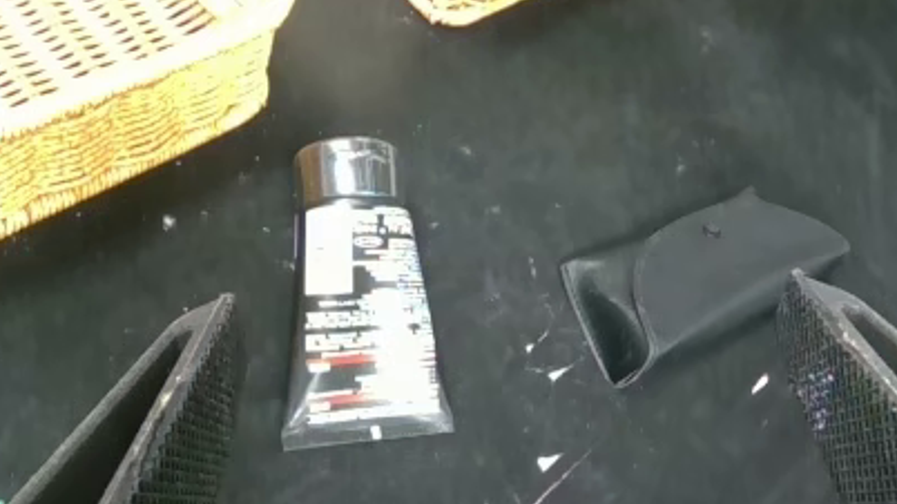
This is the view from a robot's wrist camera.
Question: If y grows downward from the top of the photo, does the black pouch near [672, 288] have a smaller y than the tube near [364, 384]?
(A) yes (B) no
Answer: (A) yes

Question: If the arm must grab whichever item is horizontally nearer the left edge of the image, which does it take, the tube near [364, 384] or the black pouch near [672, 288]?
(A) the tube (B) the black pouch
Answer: (A) the tube

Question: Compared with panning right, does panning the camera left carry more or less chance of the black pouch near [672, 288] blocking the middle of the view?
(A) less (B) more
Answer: (A) less

